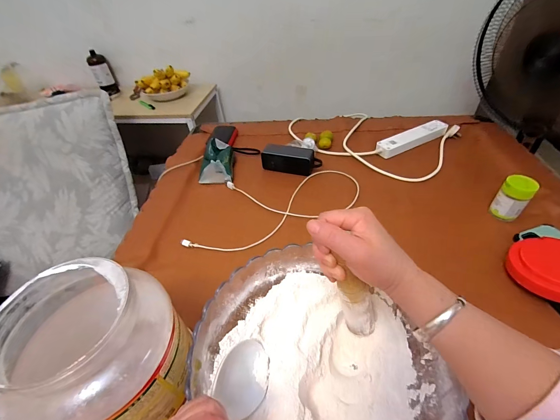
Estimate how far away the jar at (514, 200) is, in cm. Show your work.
Edges: (527, 176), (497, 218)
Real span ≈ 10.0 cm
Apparent span = sqrt((527 - 497)^2 + (218 - 176)^2) = 52 px
Focal length ≈ 270 px
Distance from the camera = focal length * real span / apparent span = 270 * 10.0 / 52 = 51.9 cm
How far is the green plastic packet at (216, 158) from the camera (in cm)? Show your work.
Edges: (215, 138), (215, 184)
Real span ≈ 12.1 cm
Apparent span = 184 - 138 = 46 px
Distance from the camera = focal length * real span / apparent span = 270 * 12.1 / 46 = 71.0 cm
